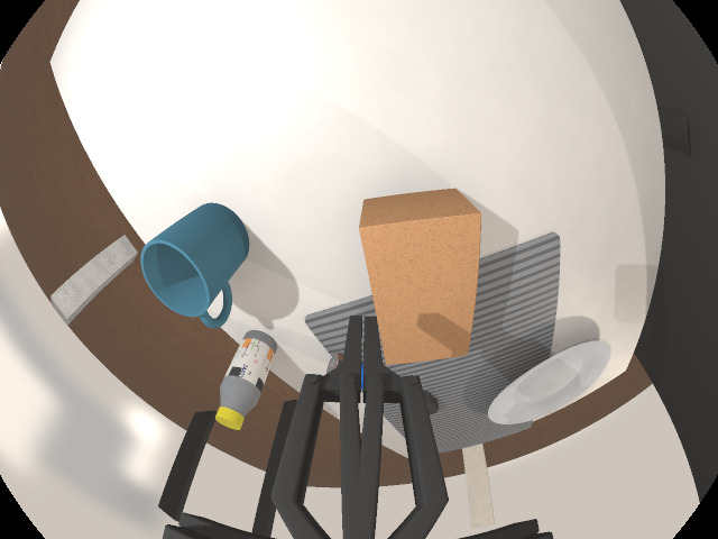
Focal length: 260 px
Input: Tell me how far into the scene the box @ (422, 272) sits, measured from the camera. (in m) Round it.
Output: approx. 0.17 metres
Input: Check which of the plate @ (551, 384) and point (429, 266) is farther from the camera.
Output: the plate @ (551, 384)
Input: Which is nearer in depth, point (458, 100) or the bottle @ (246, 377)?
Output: point (458, 100)
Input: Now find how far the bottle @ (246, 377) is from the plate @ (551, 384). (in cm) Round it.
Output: approx. 50 centimetres
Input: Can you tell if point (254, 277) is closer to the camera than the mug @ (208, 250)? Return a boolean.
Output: false
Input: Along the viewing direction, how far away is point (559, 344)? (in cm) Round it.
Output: approx. 29 centimetres
